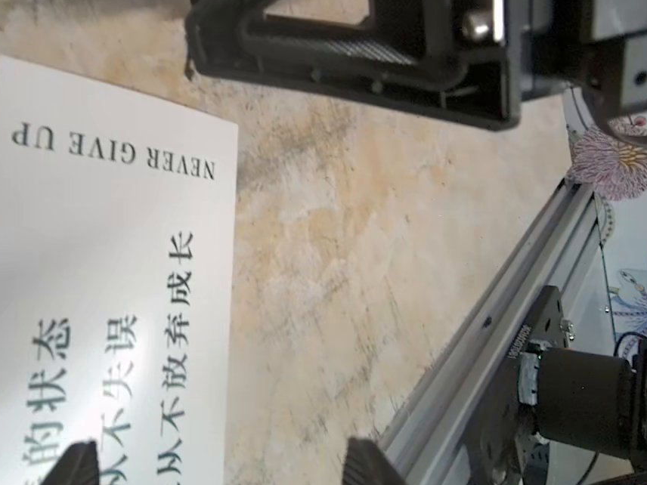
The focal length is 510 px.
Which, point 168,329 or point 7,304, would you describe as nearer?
point 7,304

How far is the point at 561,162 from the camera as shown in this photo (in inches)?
22.09

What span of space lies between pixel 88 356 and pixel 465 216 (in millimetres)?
285

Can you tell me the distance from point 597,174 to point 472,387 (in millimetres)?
394

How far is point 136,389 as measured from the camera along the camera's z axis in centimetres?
16.0

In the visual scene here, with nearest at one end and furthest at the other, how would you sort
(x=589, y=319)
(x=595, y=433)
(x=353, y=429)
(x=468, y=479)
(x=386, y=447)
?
(x=353, y=429) < (x=386, y=447) < (x=468, y=479) < (x=595, y=433) < (x=589, y=319)

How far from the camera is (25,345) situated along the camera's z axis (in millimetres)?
130

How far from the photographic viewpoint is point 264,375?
211 millimetres

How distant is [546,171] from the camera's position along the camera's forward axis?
0.521 metres

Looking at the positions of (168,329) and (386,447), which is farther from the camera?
(386,447)

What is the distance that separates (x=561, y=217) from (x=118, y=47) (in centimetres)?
50.7

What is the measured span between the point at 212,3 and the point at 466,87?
0.061 meters

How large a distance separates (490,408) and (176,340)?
274mm

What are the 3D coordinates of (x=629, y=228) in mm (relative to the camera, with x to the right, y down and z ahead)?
(342, -21, 668)

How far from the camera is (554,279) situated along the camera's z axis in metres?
0.530

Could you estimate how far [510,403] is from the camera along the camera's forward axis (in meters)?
0.409

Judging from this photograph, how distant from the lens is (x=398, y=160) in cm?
29.7

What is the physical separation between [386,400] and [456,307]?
0.314ft

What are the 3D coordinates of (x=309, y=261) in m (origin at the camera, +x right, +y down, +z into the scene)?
(-0.008, 0.007, 0.233)

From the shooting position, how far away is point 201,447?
0.602 ft

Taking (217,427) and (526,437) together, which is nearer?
(217,427)

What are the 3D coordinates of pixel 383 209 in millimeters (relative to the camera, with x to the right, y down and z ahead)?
(29, -18, 284)

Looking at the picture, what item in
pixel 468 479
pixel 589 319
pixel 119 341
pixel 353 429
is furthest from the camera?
pixel 589 319
